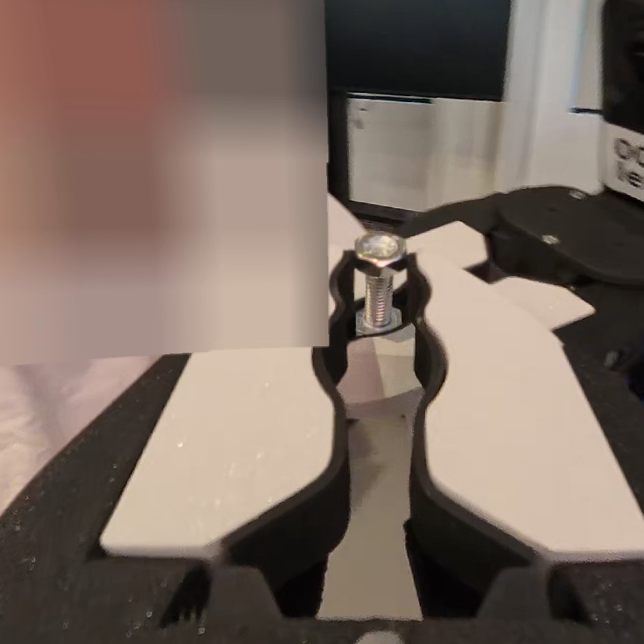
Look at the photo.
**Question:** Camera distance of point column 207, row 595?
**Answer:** approx. 6.5 centimetres

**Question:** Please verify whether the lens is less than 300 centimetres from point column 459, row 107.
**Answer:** yes

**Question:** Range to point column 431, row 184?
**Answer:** approx. 281.1 centimetres

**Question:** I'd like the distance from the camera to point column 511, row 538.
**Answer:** approx. 6.3 centimetres

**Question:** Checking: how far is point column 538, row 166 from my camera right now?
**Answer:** approx. 269.9 centimetres

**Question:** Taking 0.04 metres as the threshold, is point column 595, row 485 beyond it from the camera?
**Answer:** yes

